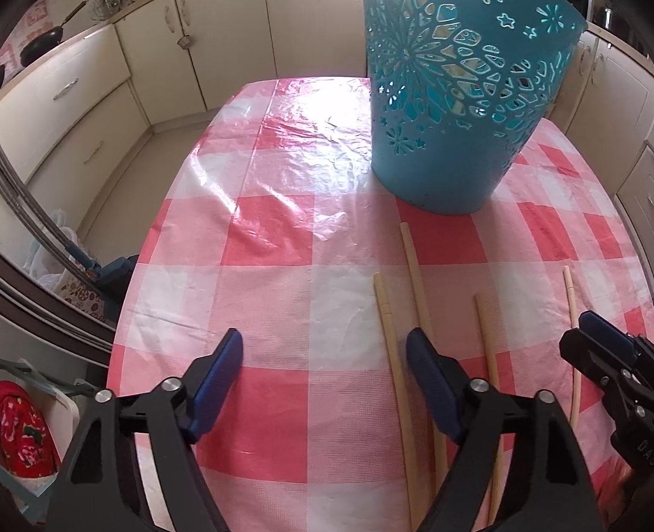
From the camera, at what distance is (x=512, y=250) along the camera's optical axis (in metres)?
0.15

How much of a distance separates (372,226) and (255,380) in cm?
11.1

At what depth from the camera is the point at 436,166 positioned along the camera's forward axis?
0.13 meters

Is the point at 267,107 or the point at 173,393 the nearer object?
the point at 173,393

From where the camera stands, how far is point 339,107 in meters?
0.23

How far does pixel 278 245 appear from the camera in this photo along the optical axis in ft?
0.50

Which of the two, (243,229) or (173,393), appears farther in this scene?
(243,229)

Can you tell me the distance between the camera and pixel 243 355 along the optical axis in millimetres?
119

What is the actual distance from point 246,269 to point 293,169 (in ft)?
0.29

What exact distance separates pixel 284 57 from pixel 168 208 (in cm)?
100.6

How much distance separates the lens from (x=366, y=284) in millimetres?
138

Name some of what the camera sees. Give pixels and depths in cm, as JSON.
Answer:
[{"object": "red-and-white checked tablecloth", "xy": [283, 251], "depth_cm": 14.9}, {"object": "teal cut-out basket", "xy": [451, 137], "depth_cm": 10.9}, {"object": "longer chopstick", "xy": [415, 277], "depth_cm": 13.9}]

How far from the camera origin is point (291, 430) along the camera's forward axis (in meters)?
0.10

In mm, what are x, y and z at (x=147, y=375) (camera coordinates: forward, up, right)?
(109, -61, -99)

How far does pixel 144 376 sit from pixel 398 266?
158 mm

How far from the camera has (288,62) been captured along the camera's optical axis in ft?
2.65

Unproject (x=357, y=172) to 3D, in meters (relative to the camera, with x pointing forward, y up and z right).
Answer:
(0.183, 0.070, 0.023)
